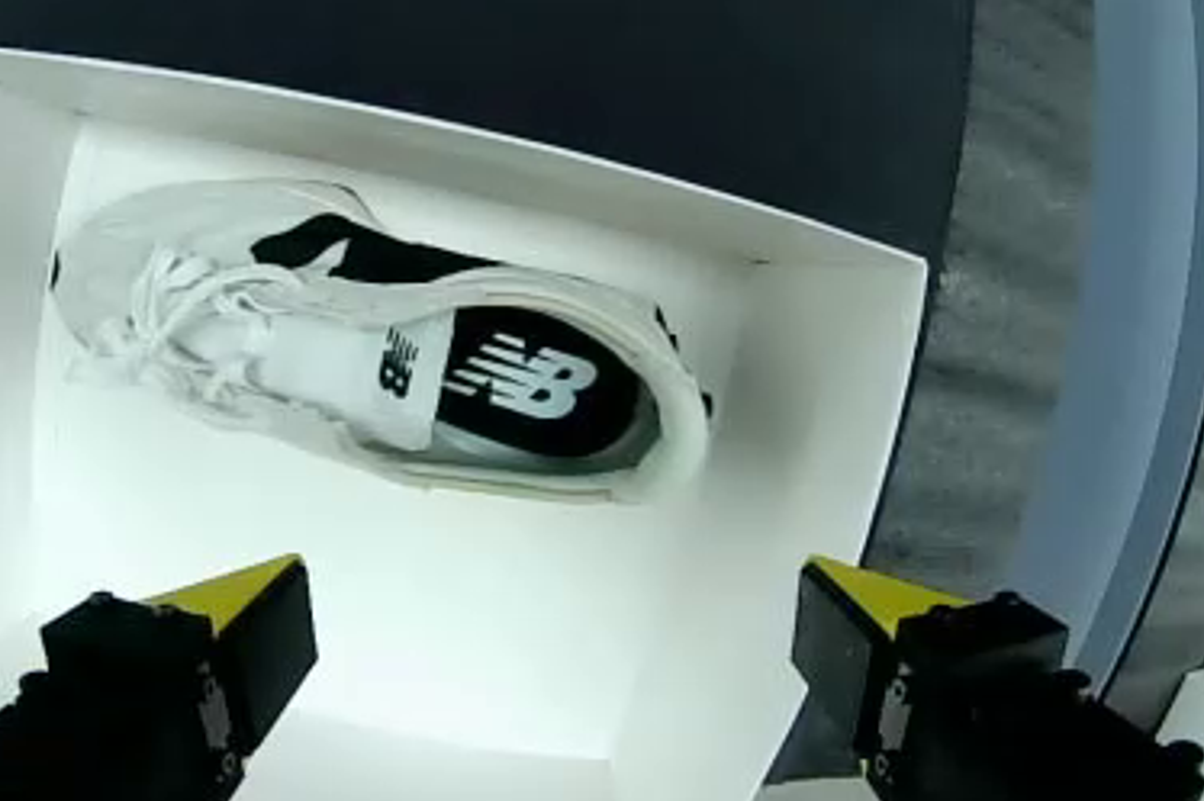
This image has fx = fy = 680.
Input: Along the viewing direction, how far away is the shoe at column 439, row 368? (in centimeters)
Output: 22.5 centimeters
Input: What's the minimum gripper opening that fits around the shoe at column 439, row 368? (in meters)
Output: 0.083 meters
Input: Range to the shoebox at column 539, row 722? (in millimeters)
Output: 332 millimeters
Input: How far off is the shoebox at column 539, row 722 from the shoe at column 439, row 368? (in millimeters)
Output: 238 millimeters
